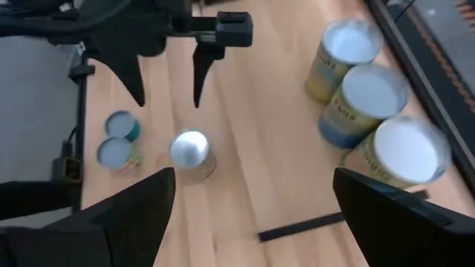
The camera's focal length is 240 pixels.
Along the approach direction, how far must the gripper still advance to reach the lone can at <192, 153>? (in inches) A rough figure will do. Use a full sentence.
Along the tool axis, the lone can at <192, 153> sits beyond the tool tip by 10 in.
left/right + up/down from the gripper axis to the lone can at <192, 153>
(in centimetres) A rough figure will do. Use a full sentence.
Aligning the claw with the lone can at <192, 153> in the gripper's own frame takes 8 cm to the left and 11 cm down.
